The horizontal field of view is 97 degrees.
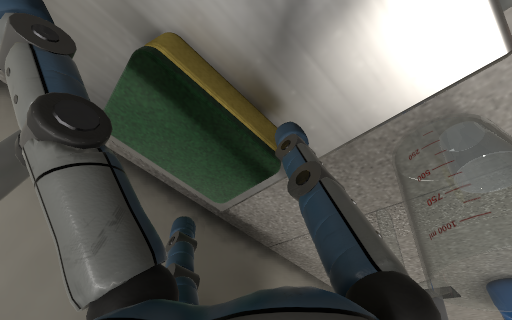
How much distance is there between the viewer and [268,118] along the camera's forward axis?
0.150 metres

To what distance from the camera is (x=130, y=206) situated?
4.8 cm

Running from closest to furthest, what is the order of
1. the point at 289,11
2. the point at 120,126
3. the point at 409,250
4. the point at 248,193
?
the point at 289,11
the point at 120,126
the point at 248,193
the point at 409,250

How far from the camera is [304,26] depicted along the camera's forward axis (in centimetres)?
11.1

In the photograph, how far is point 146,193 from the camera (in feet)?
1.237

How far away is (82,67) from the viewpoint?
14.5 cm

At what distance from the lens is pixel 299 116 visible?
0.145 m

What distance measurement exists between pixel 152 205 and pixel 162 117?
29.6 centimetres

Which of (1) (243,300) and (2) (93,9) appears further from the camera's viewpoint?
(2) (93,9)

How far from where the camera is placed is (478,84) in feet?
0.697

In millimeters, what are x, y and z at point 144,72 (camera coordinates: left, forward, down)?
(51, 106, -40)

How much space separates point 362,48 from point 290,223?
346mm

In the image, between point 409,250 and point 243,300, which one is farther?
point 409,250

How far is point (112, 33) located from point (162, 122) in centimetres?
5.8

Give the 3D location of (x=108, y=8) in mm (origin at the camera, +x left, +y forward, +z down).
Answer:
(77, 119, -79)

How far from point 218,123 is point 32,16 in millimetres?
73

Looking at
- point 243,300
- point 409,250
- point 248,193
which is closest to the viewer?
point 243,300

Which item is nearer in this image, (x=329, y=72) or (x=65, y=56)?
(x=65, y=56)

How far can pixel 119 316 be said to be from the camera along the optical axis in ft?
0.114

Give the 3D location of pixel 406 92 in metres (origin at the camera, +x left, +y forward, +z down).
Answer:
(-0.082, 0.125, -0.037)

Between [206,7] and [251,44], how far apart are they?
0.027 meters

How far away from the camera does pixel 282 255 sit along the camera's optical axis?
50.5 centimetres

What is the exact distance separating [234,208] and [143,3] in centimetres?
33.9
